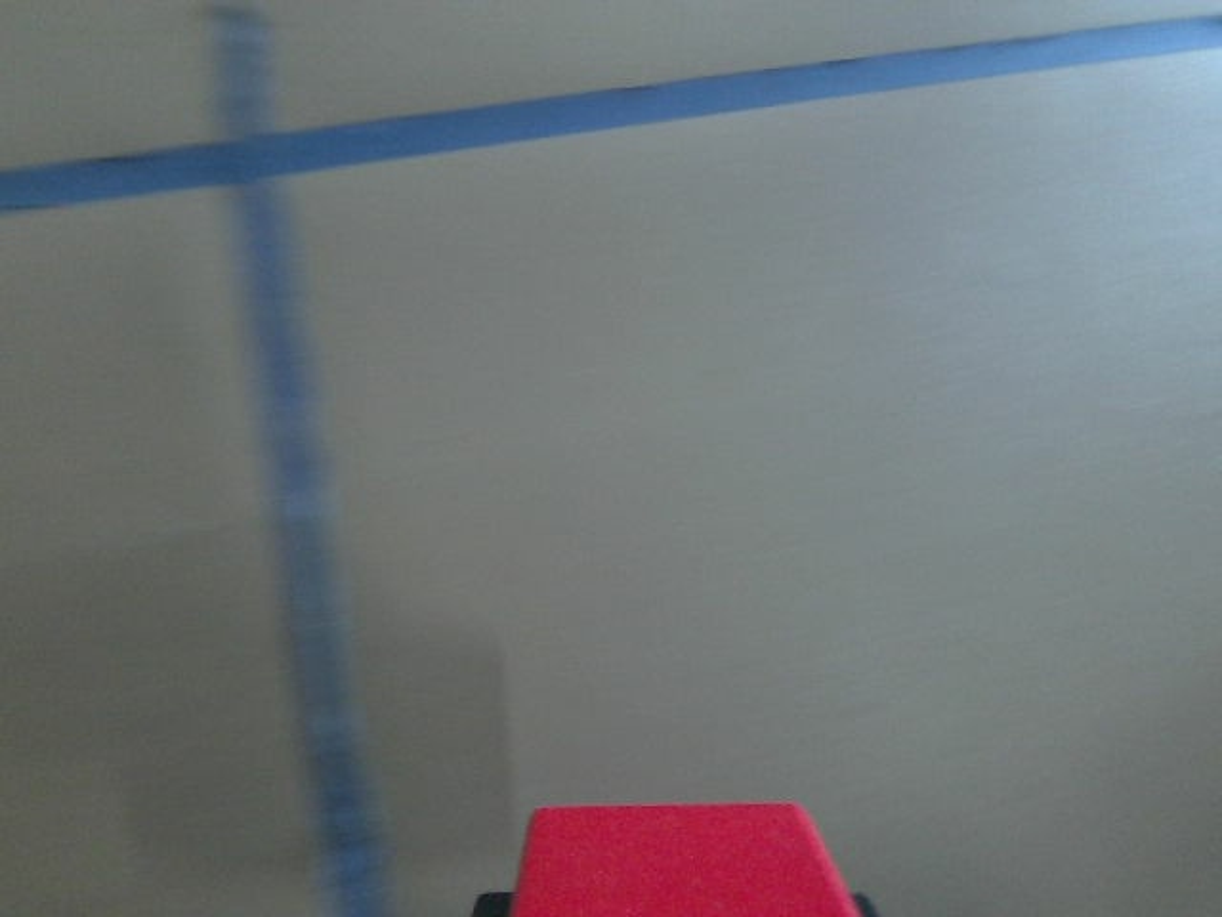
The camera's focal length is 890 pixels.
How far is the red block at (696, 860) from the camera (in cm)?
13.6
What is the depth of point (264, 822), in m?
0.213
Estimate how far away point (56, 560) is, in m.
0.204
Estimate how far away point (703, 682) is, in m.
0.238
